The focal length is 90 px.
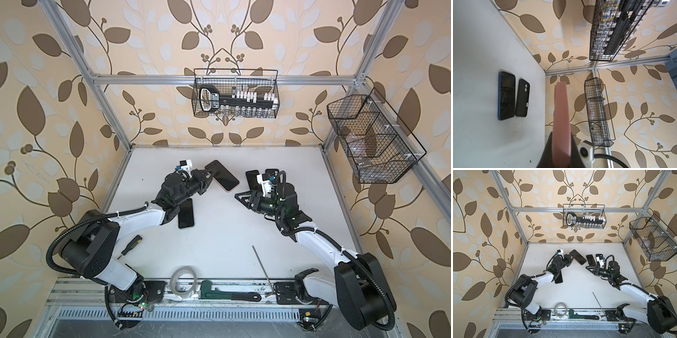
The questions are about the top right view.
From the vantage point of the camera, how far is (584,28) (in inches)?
18.14

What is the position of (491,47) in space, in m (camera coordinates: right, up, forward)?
(-0.225, 0.105, 0.278)

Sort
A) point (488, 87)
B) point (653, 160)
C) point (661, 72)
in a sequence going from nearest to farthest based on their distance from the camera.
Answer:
point (488, 87)
point (653, 160)
point (661, 72)

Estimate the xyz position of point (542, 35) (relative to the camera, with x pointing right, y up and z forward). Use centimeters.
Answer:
(-11.8, 23.1, 47.6)

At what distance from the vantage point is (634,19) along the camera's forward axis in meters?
0.24

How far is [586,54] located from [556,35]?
25.7 centimetres

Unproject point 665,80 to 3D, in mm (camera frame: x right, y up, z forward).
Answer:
(728, 24, 710)

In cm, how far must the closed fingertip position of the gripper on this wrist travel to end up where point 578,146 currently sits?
18.3

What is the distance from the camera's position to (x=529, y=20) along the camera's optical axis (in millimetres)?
396

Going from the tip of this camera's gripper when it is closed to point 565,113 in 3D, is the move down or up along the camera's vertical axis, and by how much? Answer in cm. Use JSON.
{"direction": "up", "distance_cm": 3.0}

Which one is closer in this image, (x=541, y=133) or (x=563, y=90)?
(x=563, y=90)

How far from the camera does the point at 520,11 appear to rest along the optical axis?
0.36 m

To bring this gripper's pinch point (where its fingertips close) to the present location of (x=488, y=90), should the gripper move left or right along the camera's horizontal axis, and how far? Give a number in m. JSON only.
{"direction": "left", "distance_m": 0.210}

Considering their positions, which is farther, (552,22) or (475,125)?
(552,22)

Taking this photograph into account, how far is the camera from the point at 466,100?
0.20 meters

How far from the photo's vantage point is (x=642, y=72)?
2.446ft

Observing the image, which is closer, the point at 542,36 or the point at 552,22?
the point at 552,22

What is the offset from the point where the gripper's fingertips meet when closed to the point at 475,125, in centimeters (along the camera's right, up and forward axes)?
(-20.7, -4.0, 11.7)

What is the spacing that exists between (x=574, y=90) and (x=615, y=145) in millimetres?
433

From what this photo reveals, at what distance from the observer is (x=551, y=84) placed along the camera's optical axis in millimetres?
814

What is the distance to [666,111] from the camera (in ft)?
2.12

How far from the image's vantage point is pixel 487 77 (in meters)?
0.25

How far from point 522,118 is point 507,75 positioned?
18.6 centimetres

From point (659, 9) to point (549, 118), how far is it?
81.4cm

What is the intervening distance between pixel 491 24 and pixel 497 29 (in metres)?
0.02

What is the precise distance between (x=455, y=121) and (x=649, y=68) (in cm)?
106.0

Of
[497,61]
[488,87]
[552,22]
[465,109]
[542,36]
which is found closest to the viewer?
[465,109]
